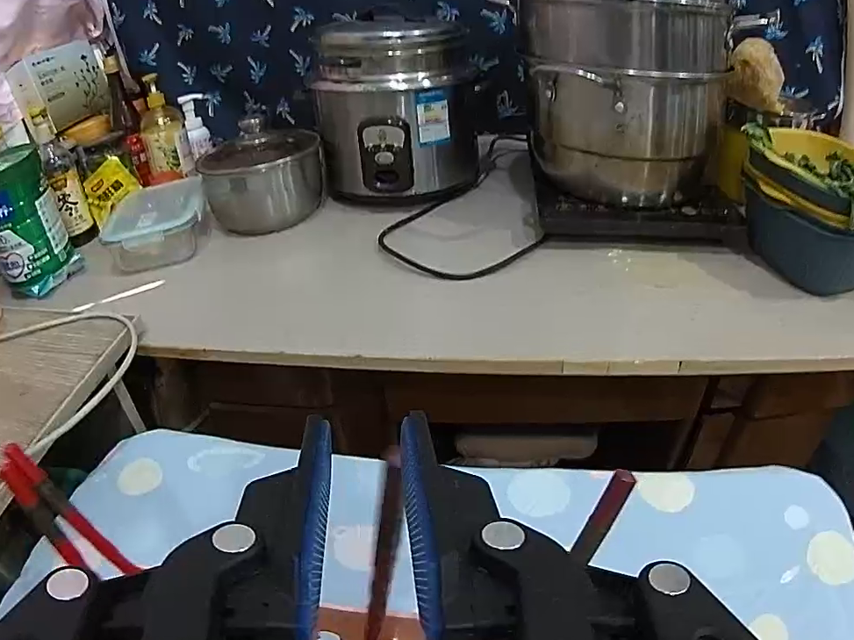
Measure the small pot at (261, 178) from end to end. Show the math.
Physical size: about 17.2 cm
Opposite edges: (202, 179), (322, 169)
Apparent size = sqrt((322 - 202)^2 + (179 - 169)^2) = 120 px
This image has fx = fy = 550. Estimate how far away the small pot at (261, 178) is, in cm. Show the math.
Distance = focal length * physical size / apparent size = 550 * 17.2 / 120 = 78.8 cm
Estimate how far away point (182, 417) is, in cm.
77.5
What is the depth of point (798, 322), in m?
0.452
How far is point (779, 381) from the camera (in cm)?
55.1
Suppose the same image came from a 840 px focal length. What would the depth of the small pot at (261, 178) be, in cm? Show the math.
Distance = focal length * physical size / apparent size = 840 * 17.2 / 120 = 120.4 cm
